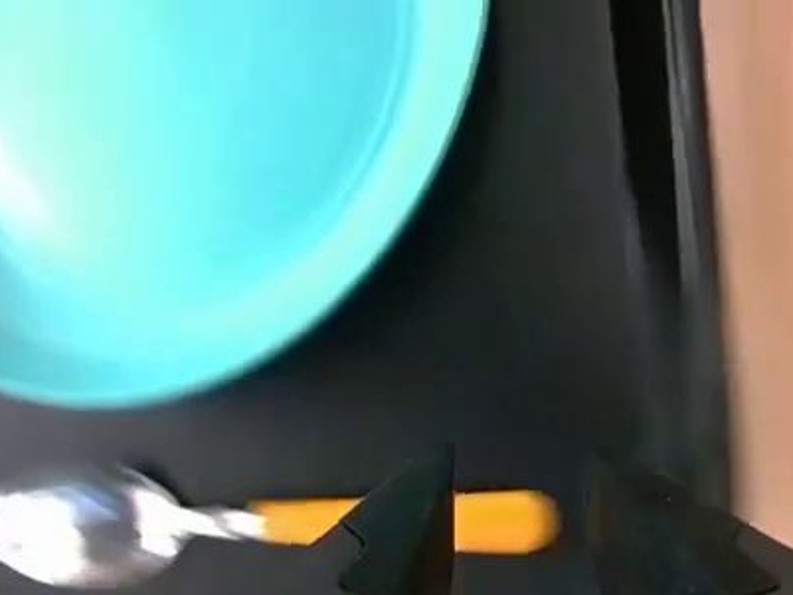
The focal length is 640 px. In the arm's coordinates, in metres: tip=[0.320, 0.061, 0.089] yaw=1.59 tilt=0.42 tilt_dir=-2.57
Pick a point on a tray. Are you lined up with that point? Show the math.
Tray: pixel (519, 344)
Going straight down, the gripper lands at: (573, 423)
Error right in the picture ≈ -0.017 m
Error up in the picture ≈ 0.025 m
Picture right, in the arm's axes = (cos(yaw), sin(yaw)) = (cos(1.59), sin(1.59)) = (-0.019, 1.000)
Picture up, in the arm's axes = (-sin(yaw), cos(yaw)) = (-1.000, -0.019)
Move = error right × picture right + error up × picture up = -0.017 × (-0.019, 1.000) + 0.025 × (-1.000, -0.019) = (-0.025, -0.017) m
Goal = tip + move = (0.320, 0.061) + (-0.025, -0.017) = (0.295, 0.044) m
Distance to move = √((-0.025)² + (-0.017)²) = 0.030 m
Lined up (within 0.02 m)? 0.030 ≥ 0.02, so no
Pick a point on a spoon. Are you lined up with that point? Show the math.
Spoon: pixel (80, 524)
Going straight down, the gripper lands at: (573, 423)
Error right in the picture ≈ -0.184 m
Error up in the picture ≈ -0.040 m
Picture right, in the arm's axes = (cos(yaw), sin(yaw)) = (cos(1.59), sin(1.59)) = (-0.019, 1.000)
Picture up, in the arm's axes = (-sin(yaw), cos(yaw)) = (-1.000, -0.019)
Move = error right × picture right + error up × picture up = -0.184 × (-0.019, 1.000) + (-0.040) × (-1.000, -0.019) = (0.043, -0.183) m
Goal = tip + move = (0.320, 0.061) + (0.043, -0.183) = (0.363, -0.122) m
Distance to move = √(0.043² + (-0.183)²) = 0.188 m
Lined up (within 0.02 m)? 0.188 ≥ 0.02, so no
